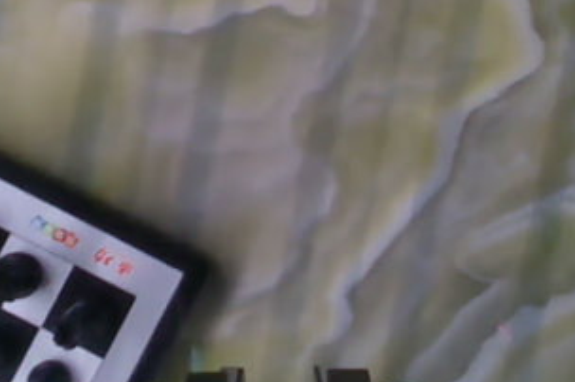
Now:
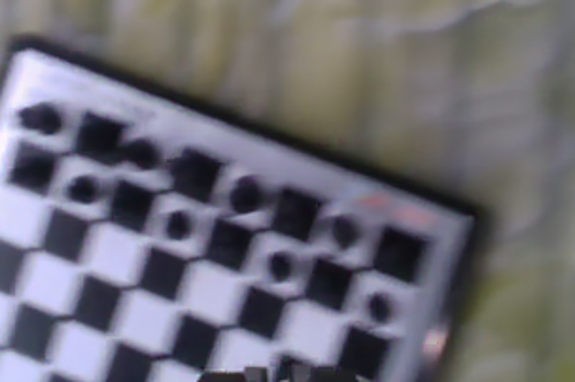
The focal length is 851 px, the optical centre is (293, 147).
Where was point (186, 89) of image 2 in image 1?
out of view
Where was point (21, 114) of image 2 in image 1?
out of view
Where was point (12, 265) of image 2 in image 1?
out of view
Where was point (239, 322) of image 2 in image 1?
out of view
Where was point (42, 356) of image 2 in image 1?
out of view
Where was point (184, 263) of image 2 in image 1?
out of view
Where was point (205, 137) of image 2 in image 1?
out of view
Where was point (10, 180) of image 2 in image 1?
out of view
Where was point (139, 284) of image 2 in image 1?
out of view
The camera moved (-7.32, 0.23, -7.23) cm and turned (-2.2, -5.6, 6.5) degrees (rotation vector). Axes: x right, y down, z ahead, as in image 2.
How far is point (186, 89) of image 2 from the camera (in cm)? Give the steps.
Same point in image 1: out of view, so can't triangulate
Depth ≈ 37.2 cm
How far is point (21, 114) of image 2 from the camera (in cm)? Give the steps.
Same point in image 1: out of view, so can't triangulate
Depth ≈ 35.6 cm
